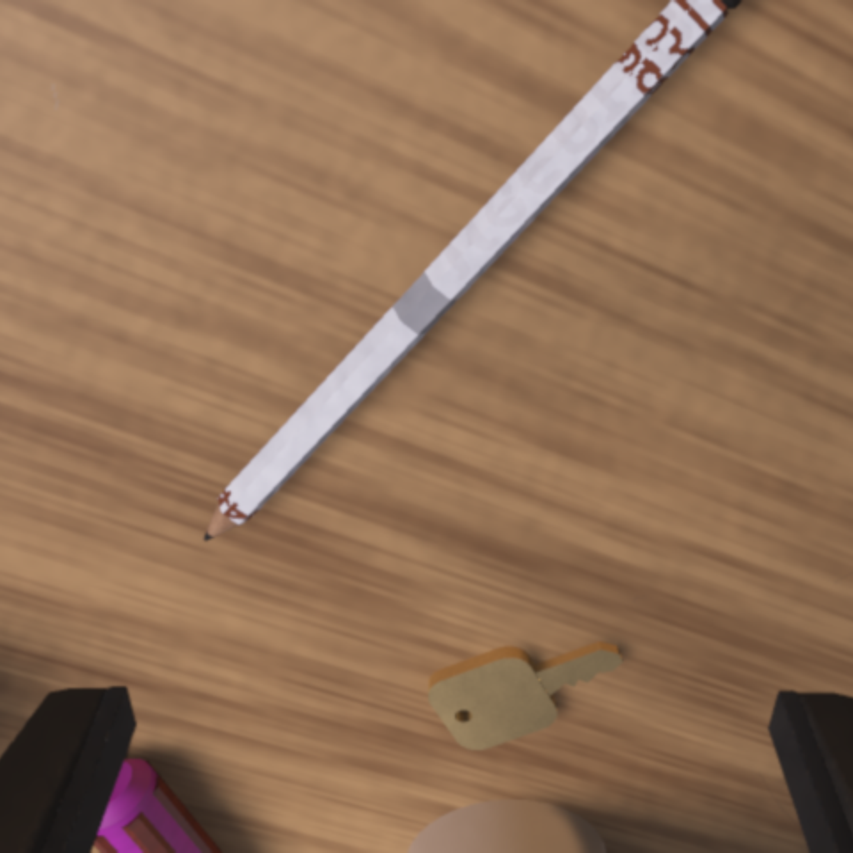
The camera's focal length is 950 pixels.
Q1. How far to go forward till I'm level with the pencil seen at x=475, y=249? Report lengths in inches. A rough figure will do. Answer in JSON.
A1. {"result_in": 3}

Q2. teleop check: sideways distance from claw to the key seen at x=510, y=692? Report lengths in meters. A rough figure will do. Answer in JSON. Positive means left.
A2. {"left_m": -0.01}

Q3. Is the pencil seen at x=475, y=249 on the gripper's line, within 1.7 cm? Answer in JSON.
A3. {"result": false}

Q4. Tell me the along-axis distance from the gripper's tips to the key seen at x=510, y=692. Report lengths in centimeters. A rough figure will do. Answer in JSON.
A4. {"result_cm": 7}

